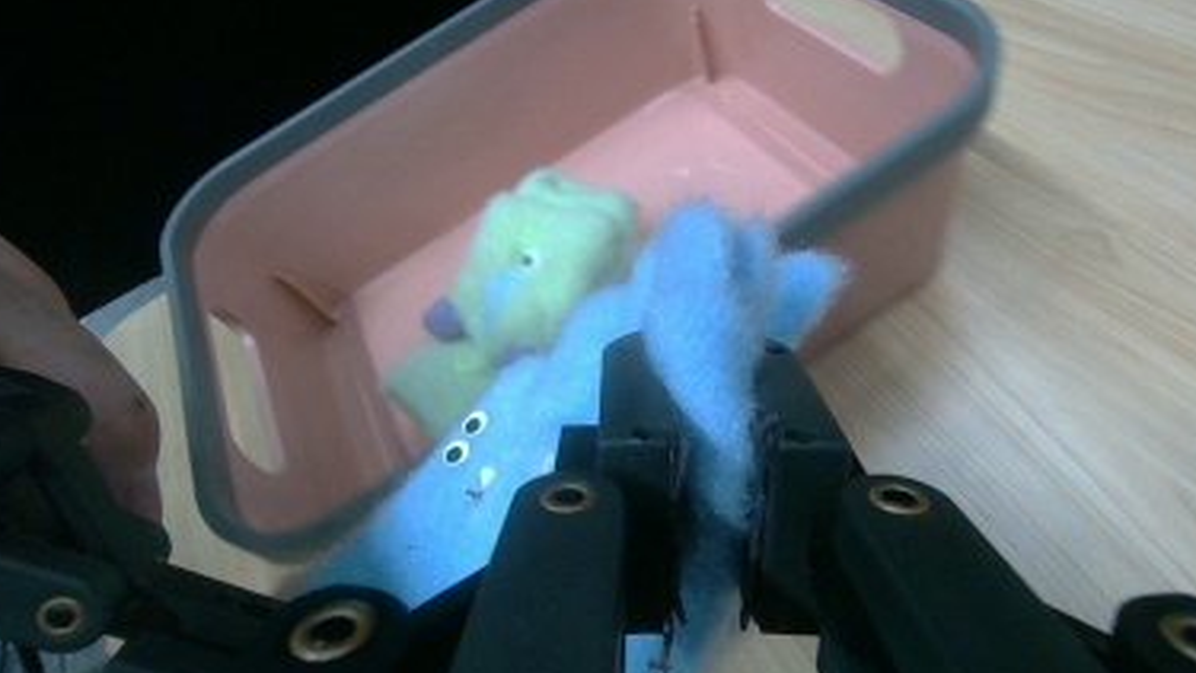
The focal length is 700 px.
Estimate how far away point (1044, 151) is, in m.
0.277
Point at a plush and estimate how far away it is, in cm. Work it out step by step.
Location: (556, 237)
Opposite edges: (394, 394), (608, 189)
Apparent size = √((608 - 394)² + (394 - 189)²) = 296 px
Real size ≈ 11.1 cm
Depth = focal length · real size / apparent size = 700 · 11.1 / 296 = 26.2 cm
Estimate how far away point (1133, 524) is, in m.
0.200
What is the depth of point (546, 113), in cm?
33.5
